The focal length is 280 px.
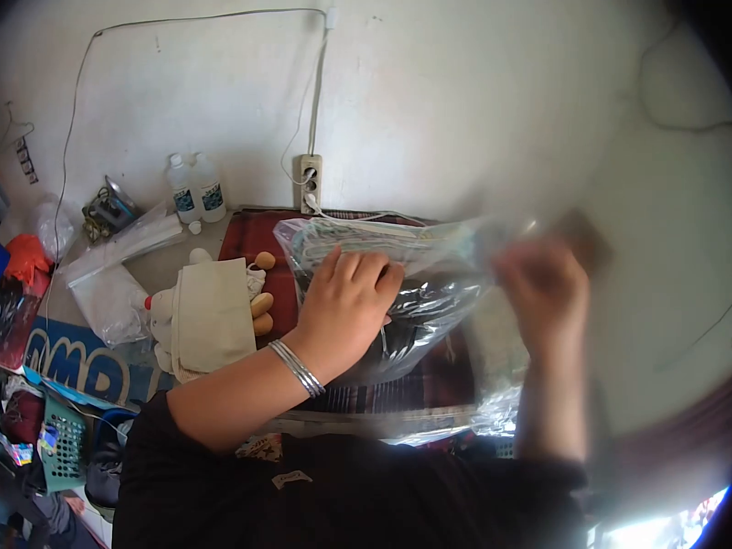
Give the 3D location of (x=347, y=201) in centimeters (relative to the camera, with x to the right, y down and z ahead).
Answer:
(-5.9, -23.7, 89.1)

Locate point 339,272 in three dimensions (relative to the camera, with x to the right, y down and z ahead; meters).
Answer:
(-0.026, -0.002, 0.271)

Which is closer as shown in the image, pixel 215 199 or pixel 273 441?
pixel 273 441

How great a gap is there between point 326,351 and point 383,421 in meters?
0.359

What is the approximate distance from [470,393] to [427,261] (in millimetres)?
418

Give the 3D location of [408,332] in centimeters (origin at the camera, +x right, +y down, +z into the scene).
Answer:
(5.7, 7.5, 36.2)

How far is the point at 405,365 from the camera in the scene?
447mm

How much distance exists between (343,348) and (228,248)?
586 millimetres

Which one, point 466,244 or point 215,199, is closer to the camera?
point 466,244

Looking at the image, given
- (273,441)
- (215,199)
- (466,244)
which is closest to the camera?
(273,441)

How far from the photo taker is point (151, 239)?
657 mm

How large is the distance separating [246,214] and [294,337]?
2.227 feet

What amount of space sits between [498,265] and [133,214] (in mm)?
1041

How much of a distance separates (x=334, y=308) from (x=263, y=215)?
0.650 m

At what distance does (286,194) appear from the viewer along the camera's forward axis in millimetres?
847

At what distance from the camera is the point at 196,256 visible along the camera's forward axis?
0.621m

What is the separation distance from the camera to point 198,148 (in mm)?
649

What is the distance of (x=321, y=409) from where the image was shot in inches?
20.64

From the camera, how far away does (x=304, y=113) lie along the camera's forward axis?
2.072 feet

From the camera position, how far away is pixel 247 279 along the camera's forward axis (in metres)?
0.599

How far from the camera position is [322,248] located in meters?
0.325

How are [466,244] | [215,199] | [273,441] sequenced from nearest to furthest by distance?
[273,441], [466,244], [215,199]
